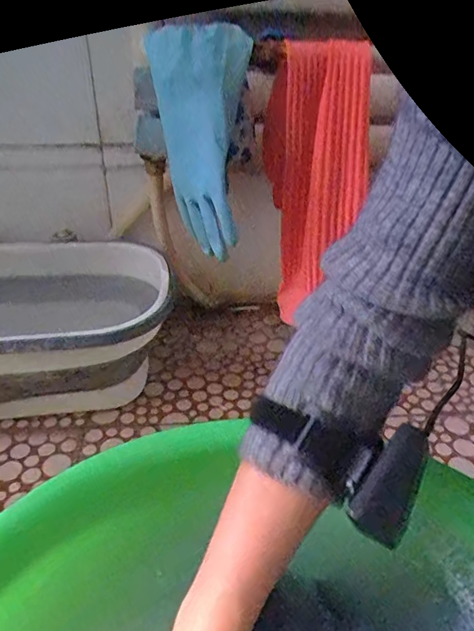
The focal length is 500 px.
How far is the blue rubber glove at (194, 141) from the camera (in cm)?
54.1
